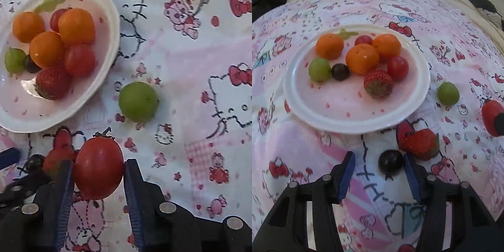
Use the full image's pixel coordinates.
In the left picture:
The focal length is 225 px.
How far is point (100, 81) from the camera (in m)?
0.197
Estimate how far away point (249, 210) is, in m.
0.120
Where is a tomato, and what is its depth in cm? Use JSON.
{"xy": [99, 170], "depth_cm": 11.4}
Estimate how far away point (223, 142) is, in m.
0.140
